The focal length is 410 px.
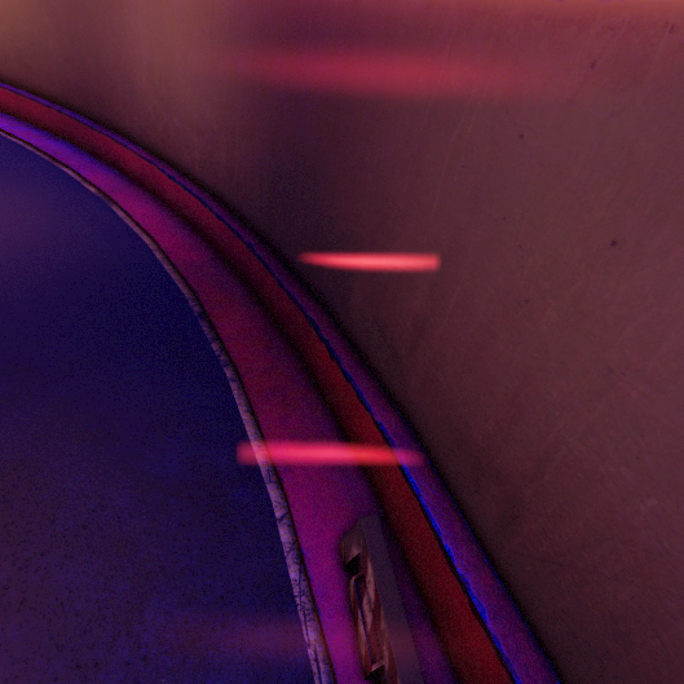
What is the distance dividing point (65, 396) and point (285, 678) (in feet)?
21.5

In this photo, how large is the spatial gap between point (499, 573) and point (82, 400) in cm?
818

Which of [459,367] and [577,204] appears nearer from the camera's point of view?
[577,204]

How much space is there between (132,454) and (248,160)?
8.90 m

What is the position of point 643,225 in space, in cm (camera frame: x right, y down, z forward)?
(276, -107, 372)

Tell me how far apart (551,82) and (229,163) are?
11.1 metres

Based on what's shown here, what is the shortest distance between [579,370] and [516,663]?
11.8 feet

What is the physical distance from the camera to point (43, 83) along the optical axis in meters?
20.4

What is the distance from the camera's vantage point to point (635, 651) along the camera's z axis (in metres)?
3.93

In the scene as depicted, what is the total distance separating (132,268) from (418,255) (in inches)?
380

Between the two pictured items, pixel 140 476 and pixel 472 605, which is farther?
pixel 140 476

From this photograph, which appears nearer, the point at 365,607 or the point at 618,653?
the point at 618,653

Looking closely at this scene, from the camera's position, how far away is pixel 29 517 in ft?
21.3

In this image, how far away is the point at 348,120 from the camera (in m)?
8.30

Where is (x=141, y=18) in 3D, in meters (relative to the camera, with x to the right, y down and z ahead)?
(-7.07, -11.45, 14.91)

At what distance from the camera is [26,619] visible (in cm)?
549

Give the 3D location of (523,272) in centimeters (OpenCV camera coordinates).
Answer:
(223, -86, 503)

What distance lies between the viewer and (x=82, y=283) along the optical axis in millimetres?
11612

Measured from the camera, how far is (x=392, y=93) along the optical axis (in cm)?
706

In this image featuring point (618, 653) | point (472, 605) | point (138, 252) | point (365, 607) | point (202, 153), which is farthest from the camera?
point (202, 153)

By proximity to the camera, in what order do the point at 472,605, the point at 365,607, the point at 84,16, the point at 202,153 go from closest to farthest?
the point at 472,605, the point at 365,607, the point at 202,153, the point at 84,16

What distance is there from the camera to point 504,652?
16.2 ft

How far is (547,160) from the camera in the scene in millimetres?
4629
